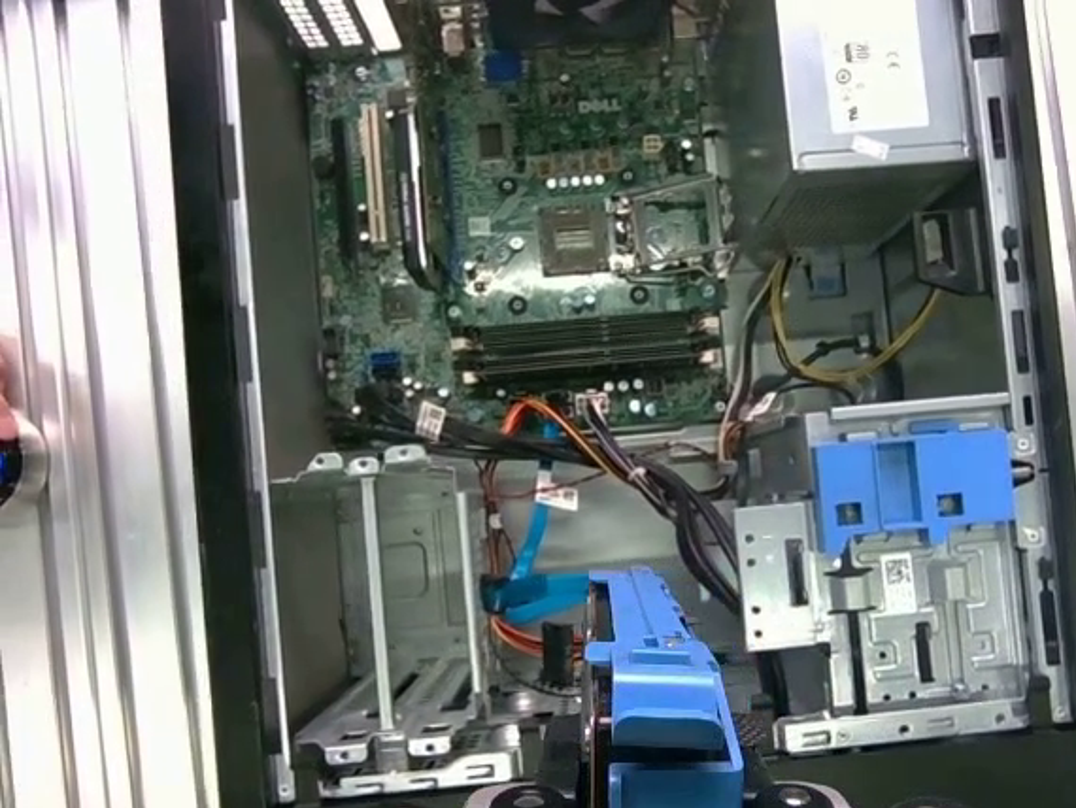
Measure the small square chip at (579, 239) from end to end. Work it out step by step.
True size: about 4.0 cm
Endpoints: (540, 242), (606, 238)
Apparent size = sqrt((606 - 540)^2 + (242 - 238)^2) = 66 px
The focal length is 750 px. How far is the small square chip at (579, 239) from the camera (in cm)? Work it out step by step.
Distance from the camera = focal length * true size / apparent size = 750 * 4.0 / 66 = 45.5 cm
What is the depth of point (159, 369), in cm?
47.2
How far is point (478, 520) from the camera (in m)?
0.372
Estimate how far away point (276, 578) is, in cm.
31.9
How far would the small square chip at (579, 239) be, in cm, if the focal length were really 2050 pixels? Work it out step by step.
Distance from the camera = focal length * true size / apparent size = 2050 * 4.0 / 66 = 124.2 cm
